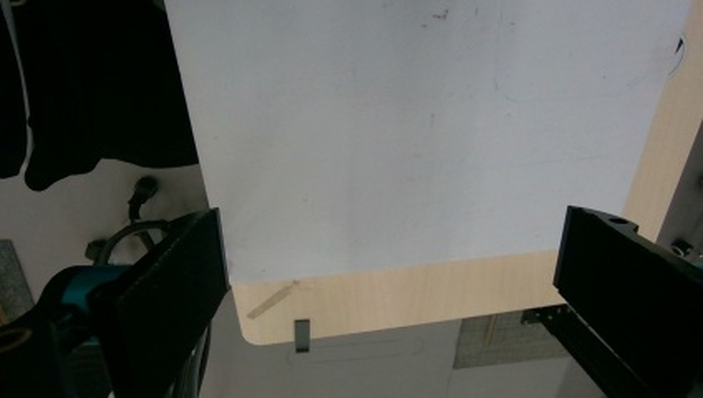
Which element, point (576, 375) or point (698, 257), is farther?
point (576, 375)

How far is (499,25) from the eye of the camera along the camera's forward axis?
13.42 inches

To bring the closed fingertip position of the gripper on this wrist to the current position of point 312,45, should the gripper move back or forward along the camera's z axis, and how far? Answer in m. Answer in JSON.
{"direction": "forward", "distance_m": 0.211}

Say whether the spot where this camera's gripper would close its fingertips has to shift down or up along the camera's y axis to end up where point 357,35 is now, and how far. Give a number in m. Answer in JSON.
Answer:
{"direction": "up", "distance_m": 0.154}

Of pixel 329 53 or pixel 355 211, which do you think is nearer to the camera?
pixel 329 53

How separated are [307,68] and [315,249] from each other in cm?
19.6

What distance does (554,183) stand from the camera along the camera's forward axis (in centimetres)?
42.4

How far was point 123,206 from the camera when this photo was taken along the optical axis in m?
1.023

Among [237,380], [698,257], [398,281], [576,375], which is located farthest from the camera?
[576,375]

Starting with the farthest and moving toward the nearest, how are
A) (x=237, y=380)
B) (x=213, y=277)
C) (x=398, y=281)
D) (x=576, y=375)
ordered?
(x=576, y=375) > (x=237, y=380) > (x=398, y=281) > (x=213, y=277)

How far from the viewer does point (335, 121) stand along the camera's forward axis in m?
0.355

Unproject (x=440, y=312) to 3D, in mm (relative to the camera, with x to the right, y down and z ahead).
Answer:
(126, 160, 506)

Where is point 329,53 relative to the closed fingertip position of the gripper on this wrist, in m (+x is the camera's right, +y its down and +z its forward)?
(-0.029, -0.139, 0.216)

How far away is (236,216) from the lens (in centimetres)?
38.2

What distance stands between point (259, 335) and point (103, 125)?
0.326 m

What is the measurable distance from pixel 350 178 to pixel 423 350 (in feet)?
4.137

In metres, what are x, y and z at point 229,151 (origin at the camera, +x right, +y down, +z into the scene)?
(-0.118, -0.046, 0.352)

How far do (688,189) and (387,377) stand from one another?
1362mm

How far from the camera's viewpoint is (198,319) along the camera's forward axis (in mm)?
85

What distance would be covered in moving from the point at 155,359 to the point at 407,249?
379mm

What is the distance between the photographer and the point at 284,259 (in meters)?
0.414

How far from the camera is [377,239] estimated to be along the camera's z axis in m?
0.419

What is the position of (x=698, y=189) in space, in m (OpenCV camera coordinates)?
(1.308, -0.033, 1.348)

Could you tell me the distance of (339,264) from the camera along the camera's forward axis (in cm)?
42.7

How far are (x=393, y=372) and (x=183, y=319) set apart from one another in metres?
1.559

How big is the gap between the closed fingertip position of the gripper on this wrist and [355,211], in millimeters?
288

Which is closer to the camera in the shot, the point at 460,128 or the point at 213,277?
the point at 213,277
